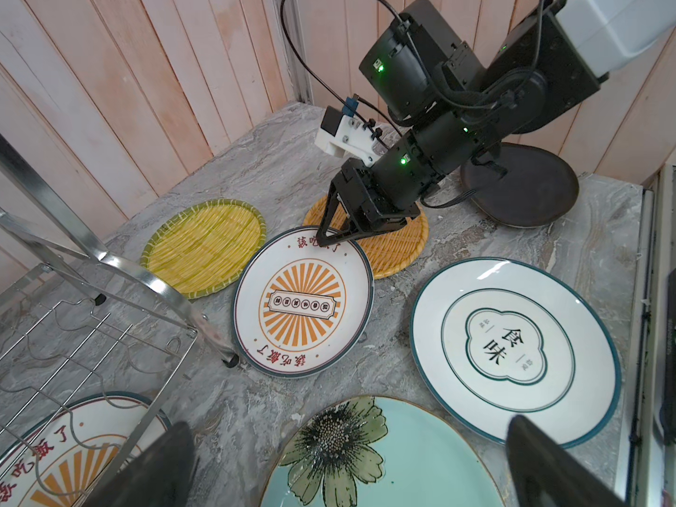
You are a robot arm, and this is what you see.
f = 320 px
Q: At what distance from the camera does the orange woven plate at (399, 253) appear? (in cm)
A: About 41.5 cm
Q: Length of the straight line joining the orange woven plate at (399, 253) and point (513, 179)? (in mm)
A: About 233 mm
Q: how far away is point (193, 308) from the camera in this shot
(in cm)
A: About 29.1 cm
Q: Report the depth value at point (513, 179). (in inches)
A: About 19.1 in
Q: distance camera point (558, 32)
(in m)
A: About 0.192 m
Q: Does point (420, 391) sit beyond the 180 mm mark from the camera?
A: Yes
